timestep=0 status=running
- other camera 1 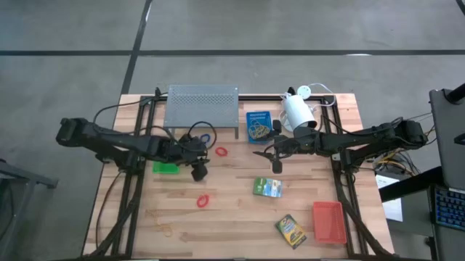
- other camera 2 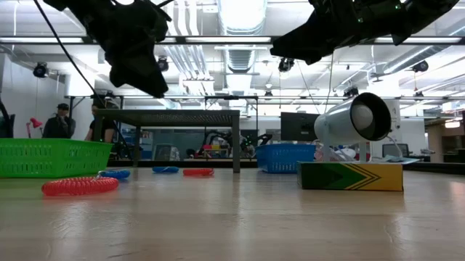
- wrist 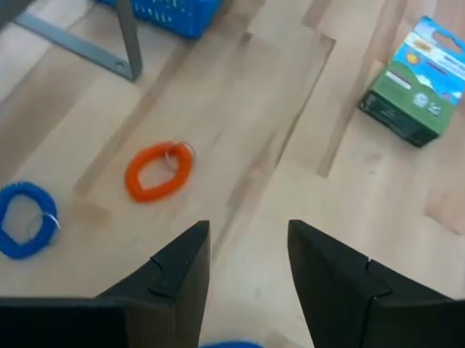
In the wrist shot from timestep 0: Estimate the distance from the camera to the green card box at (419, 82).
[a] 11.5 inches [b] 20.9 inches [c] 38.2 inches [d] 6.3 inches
[a]
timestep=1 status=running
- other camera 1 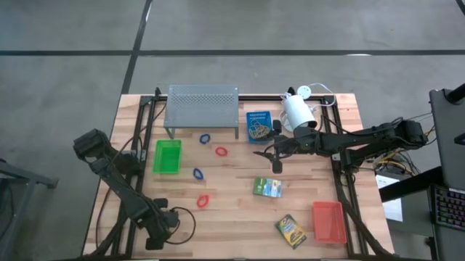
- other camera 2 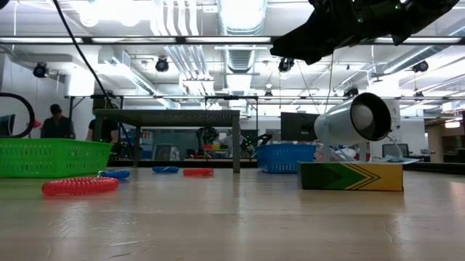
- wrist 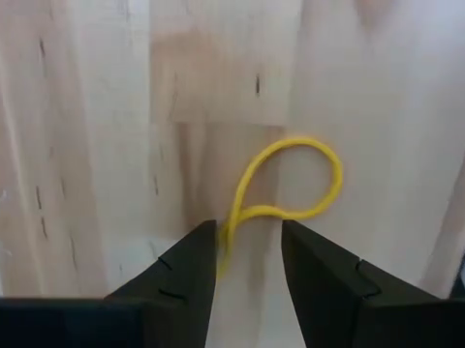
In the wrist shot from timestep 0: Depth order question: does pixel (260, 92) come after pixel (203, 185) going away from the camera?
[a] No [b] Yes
[b]
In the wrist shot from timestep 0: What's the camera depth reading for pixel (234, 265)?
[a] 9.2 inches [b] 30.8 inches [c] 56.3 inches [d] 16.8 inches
[a]
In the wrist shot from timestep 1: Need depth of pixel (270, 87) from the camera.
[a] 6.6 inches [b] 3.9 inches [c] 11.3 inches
[b]
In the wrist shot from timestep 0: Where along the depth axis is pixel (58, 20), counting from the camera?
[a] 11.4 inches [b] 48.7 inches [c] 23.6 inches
[a]
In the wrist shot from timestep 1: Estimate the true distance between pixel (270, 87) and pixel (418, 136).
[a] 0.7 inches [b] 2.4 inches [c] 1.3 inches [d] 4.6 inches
[b]
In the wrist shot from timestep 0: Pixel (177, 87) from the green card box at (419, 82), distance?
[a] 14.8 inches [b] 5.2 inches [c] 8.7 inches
[c]
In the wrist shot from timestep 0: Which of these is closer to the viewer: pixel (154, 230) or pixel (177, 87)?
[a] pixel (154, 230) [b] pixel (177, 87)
[a]
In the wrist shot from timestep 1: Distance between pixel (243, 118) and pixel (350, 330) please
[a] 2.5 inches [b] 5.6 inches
[a]
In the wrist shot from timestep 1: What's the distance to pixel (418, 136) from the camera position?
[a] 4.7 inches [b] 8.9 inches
[a]
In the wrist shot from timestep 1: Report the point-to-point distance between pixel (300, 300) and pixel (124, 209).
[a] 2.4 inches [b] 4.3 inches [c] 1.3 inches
[a]
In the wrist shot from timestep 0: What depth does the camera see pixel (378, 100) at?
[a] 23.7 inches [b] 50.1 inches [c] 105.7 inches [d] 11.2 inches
[d]
